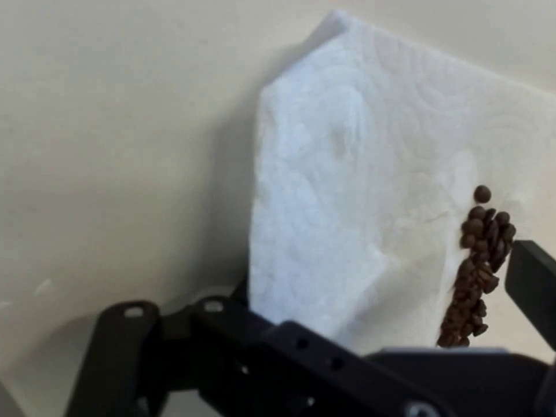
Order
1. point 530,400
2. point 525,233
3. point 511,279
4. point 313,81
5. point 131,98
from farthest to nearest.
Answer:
point 525,233
point 511,279
point 313,81
point 131,98
point 530,400

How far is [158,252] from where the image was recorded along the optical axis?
0.13 m

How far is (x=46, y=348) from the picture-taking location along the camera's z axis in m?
0.12

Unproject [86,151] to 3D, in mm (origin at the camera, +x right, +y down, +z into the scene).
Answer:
(-46, -14, 107)

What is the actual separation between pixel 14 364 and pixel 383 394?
0.10 m

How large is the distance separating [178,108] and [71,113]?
0.03m

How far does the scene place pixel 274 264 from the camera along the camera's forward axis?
138 mm

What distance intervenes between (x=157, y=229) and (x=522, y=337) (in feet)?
0.91

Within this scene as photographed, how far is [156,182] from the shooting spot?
0.12 metres

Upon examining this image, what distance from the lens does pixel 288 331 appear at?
0.303ft

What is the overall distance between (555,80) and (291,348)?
0.645 ft

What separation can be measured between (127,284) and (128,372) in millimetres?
42

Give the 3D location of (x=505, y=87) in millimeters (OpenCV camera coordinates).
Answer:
(98, -53, 177)

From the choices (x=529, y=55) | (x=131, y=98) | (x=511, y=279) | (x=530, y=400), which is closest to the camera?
(x=530, y=400)

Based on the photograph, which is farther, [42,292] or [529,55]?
[529,55]

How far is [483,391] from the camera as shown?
0.263 feet

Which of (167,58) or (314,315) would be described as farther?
(314,315)

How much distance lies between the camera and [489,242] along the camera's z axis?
0.20m

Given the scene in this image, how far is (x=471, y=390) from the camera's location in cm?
8.1

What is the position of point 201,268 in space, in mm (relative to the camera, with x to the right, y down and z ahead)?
(-24, 19, 137)

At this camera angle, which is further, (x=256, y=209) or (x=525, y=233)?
(x=525, y=233)

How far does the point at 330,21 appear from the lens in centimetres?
12.6

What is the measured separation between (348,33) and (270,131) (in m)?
0.04
